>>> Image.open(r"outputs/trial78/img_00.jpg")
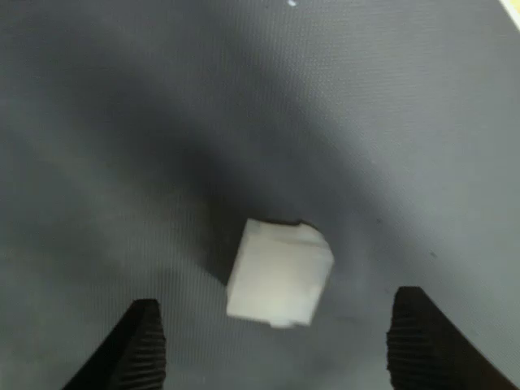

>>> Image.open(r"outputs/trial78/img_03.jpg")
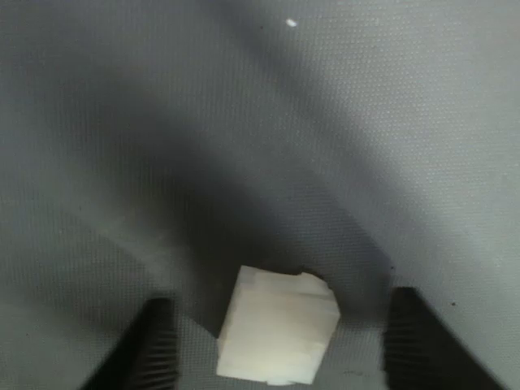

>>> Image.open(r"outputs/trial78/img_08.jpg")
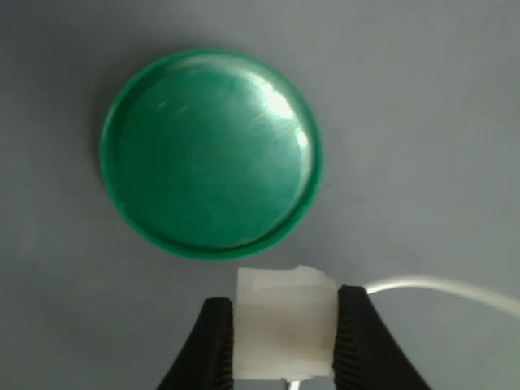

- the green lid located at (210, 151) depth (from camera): 19cm
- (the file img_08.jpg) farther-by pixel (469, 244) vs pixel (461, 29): 3cm
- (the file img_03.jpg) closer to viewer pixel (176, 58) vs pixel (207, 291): pixel (176, 58)
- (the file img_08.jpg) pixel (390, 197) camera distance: 21cm
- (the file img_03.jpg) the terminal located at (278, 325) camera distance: 11cm
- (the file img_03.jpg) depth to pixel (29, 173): 11cm
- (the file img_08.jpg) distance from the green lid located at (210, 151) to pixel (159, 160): 2cm
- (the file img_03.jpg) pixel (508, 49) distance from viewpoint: 10cm
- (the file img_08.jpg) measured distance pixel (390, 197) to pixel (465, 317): 7cm
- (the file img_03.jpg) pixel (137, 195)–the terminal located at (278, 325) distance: 4cm
